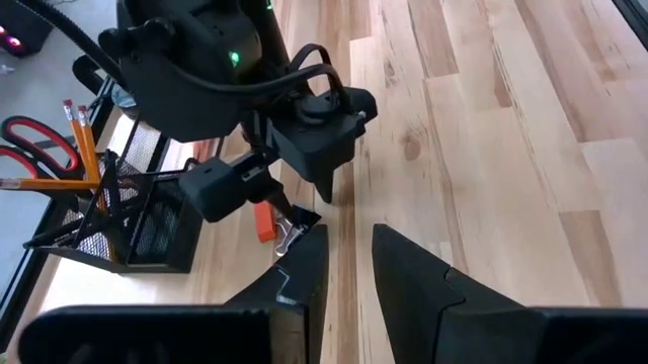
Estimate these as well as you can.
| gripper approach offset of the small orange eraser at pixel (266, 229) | 204mm |
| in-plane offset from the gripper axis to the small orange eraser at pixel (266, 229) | left by 72mm and down by 102mm |
